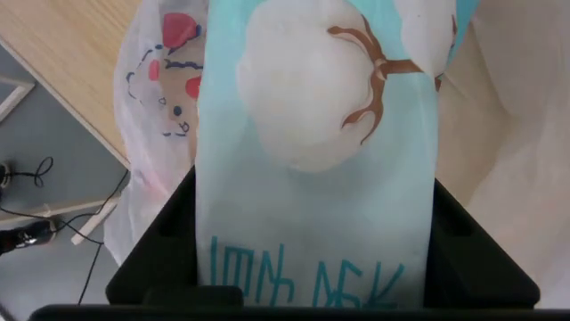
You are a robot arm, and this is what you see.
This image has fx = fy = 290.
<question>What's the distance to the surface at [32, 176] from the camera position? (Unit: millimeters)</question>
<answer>~1195 millimeters</answer>
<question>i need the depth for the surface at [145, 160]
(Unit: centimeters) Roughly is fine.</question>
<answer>~17 centimeters</answer>
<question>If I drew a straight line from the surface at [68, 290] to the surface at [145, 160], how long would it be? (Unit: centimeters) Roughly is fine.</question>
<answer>~137 centimeters</answer>
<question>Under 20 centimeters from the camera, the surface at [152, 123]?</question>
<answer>yep</answer>
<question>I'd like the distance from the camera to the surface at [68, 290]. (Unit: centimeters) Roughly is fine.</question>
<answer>~116 centimeters</answer>
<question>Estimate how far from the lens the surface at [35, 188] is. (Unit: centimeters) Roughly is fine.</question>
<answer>~119 centimeters</answer>
